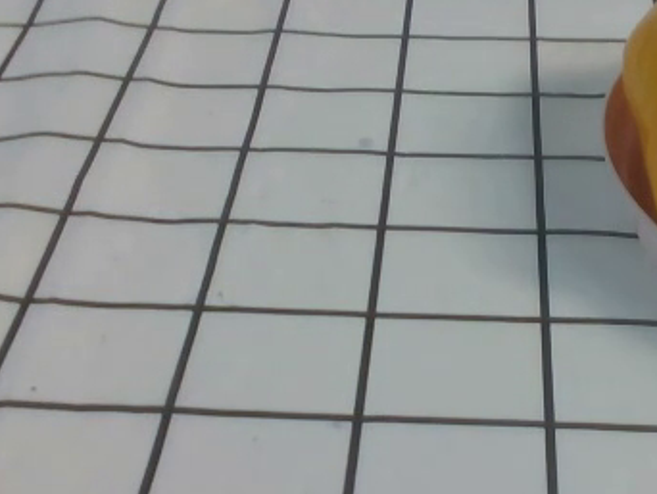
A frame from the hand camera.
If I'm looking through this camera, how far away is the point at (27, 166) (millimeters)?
It's roughly 375 mm from the lens.
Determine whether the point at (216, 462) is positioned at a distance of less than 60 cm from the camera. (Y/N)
Y.
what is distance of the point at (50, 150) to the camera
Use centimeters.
Close to 38.1 cm.
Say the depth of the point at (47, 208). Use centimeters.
Estimated at 35.7 cm.
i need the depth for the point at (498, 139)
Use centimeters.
It's about 37.1 cm away.
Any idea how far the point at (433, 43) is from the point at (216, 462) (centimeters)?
Straight line: 20.1 cm.
